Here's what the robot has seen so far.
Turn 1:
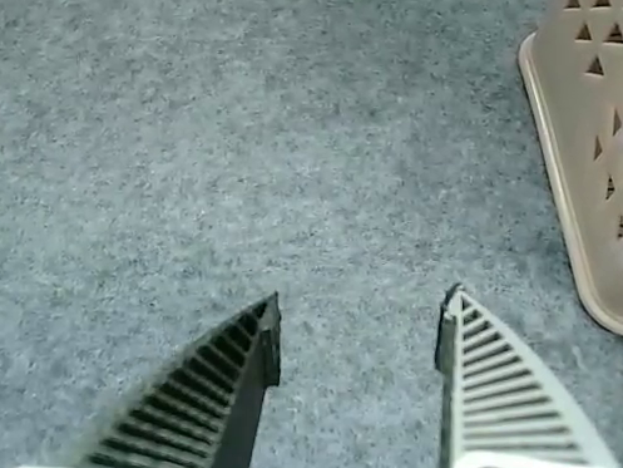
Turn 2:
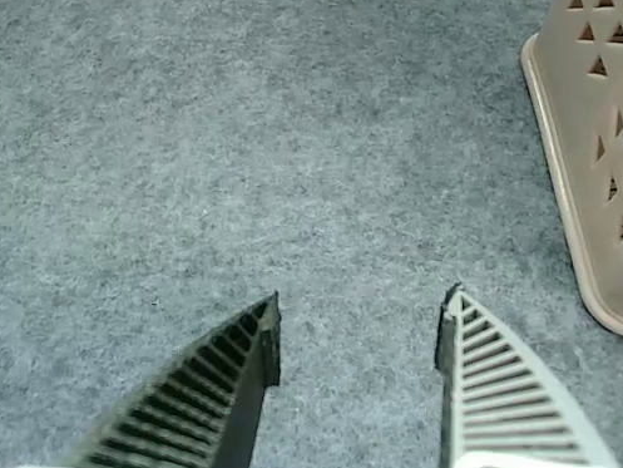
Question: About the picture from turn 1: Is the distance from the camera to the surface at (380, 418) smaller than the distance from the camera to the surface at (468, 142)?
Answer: yep

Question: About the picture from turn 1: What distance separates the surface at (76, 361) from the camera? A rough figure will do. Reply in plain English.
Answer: Around 213 millimetres.

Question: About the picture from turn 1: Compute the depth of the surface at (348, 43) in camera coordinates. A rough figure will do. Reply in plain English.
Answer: Somewhere near 269 millimetres.

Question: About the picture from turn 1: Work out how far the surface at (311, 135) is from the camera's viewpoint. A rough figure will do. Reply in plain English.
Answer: The camera is 249 millimetres from the surface at (311, 135).

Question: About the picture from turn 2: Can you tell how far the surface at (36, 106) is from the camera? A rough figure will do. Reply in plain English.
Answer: It's about 263 millimetres away.

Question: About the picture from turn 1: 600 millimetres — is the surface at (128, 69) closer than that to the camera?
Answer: yep

